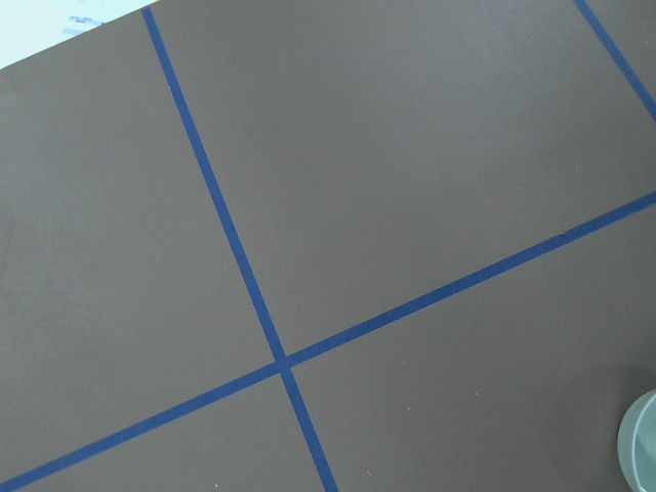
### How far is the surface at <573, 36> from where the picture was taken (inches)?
18.0 inches

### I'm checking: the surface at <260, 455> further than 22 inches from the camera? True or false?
false

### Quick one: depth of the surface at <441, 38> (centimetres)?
46.6 centimetres

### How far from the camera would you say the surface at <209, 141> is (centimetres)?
45.9 centimetres

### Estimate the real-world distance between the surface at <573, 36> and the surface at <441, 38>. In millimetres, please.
126 millimetres

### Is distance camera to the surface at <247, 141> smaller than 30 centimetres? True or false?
false

